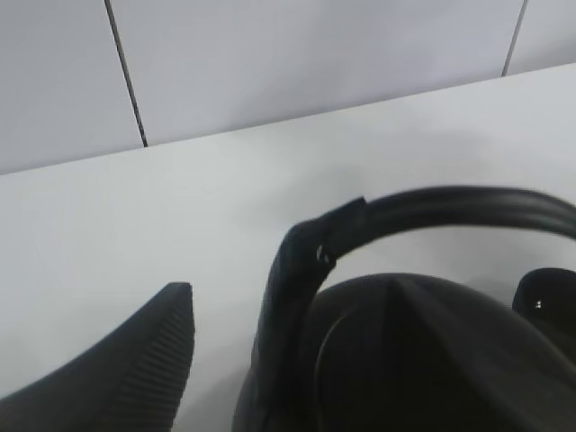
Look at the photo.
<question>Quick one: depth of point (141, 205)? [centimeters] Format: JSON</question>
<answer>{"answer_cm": 34.5}</answer>
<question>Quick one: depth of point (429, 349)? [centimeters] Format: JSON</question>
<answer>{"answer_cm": 9.0}</answer>
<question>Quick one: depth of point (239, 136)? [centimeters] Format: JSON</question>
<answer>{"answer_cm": 41.8}</answer>
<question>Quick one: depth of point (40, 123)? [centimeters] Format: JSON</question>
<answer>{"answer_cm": 36.6}</answer>
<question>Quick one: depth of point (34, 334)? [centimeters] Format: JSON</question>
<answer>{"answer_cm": 25.8}</answer>
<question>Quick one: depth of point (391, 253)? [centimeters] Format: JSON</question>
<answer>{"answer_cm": 29.4}</answer>
